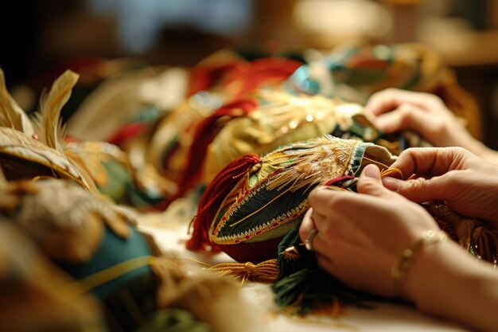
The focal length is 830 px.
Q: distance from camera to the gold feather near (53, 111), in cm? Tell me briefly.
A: The distance between the lens and the gold feather near (53, 111) is 63.2 cm.
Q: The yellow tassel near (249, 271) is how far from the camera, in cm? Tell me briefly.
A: The yellow tassel near (249, 271) sits 57.8 cm from the camera.
